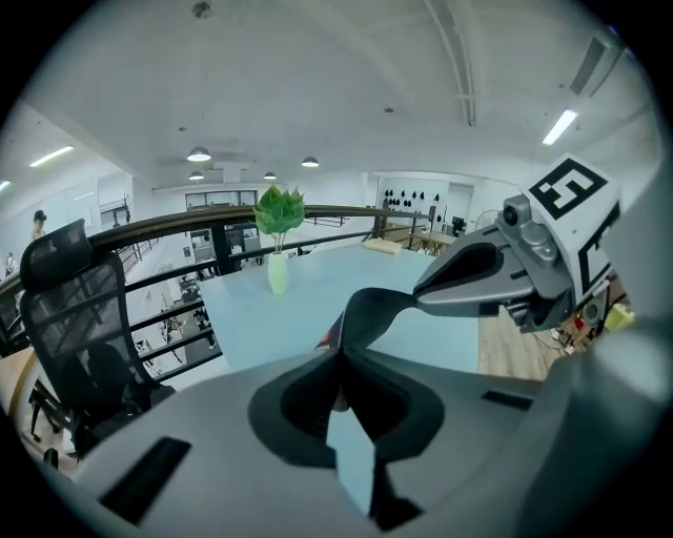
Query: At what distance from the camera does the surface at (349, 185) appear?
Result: 4.779 m
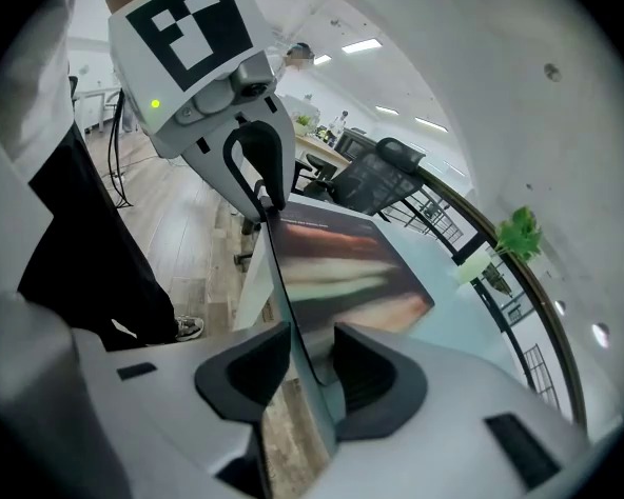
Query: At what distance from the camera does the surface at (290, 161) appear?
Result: 0.143 m
